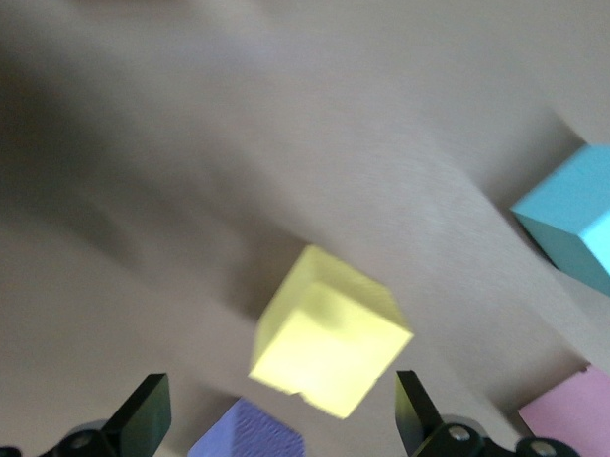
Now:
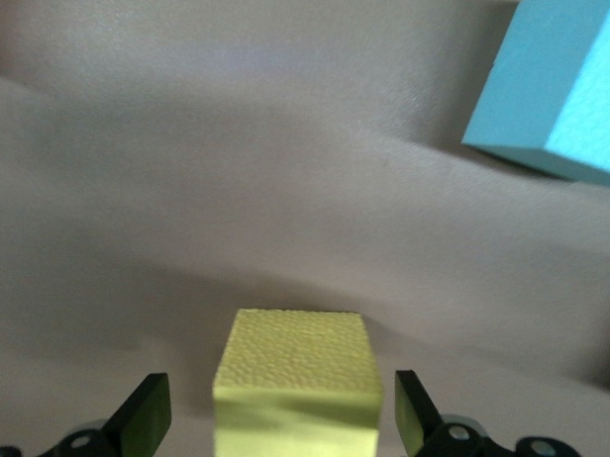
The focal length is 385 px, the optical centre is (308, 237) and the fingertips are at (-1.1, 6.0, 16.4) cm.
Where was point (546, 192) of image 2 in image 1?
[540, 268]
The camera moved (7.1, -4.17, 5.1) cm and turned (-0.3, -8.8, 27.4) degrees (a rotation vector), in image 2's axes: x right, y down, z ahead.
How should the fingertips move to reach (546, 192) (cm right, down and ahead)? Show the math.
Match in image 1: (540, 268)
Lens distortion: small
With the camera's turn undone = (540, 268) rotated by (0.3, 8.8, -27.4) degrees = (613, 132)
Parallax in x = 613 − 546 = 67 px
Pixels from centre = 613 − 308 = 305 px
Depth = (focal length × move right − pixels from centre × move ahead) / parallax = (385 × 7.1 − 305 × 5.1) / 67 = (2733.5 − 1555.5) / 67 = 1178 / 67 = 17.6 cm
Right of the camera = (x − centre x) × depth / focal length = (546 − 308) × 17.6 / 385 = 10.9 cm
Down from the camera = (y − centre y) × depth / focal length = (192 − 237) × 17.6 / 385 = -2.1 cm
Offset = (right, down, depth) − fingertips = (10.9, -2.1, 17.6) − (-1.1, 6.0, 16.4) = (12.0, -8.1, 1.2) cm
Between the fingers? no
